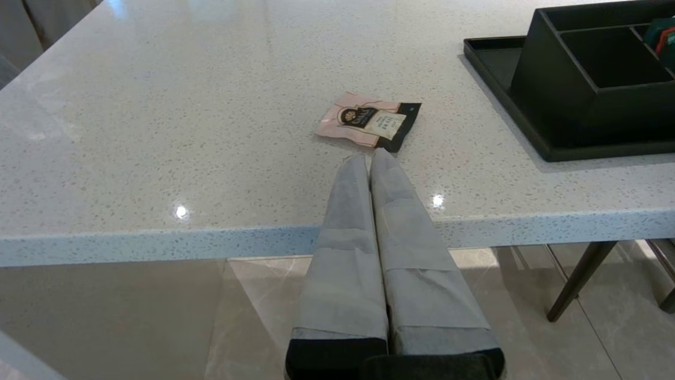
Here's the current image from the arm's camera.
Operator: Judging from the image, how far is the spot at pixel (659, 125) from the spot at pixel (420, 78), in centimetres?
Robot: Around 24.1 cm, point to point.
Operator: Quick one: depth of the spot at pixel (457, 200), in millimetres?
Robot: The camera is 331 mm from the spot at pixel (457, 200).
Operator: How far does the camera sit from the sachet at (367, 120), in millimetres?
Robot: Approximately 404 mm.
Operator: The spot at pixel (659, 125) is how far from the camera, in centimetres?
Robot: About 36.9 cm from the camera.
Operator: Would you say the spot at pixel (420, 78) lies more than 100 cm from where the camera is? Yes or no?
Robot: No.
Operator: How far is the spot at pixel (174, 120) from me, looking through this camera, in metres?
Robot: Depth: 0.415 m.
